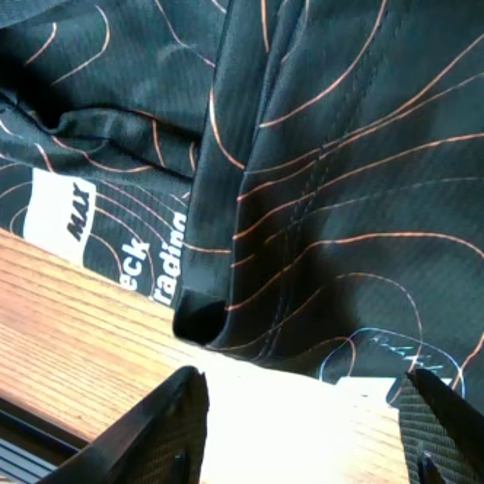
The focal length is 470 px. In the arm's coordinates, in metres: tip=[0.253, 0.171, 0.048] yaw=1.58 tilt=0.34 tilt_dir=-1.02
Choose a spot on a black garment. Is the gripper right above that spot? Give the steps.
Black garment: pixel (475, 126)
Where the gripper would land: (352, 249)
Error right in the image ~ 0.025 m
Error up in the image ~ 0.040 m
Image right, in the arm's axes = (cos(yaw), sin(yaw)) = (cos(1.58), sin(1.58)) = (-0.009, 1.000)
Image up, in the arm's axes = (-sin(yaw), cos(yaw)) = (-1.000, -0.009)
Move = error right * image right + error up * image up = 0.025 * (-0.009, 1.000) + 0.040 * (-1.000, -0.009) = (-0.040, 0.025) m
Target = tip + move = (0.253, 0.171) + (-0.040, 0.025) = (0.213, 0.196) m
Length of the move = sqrt((-0.040)**2 + 0.025**2) = 0.047 m
Lined up (within 0.02 m)? 0.047 >= 0.02, so no
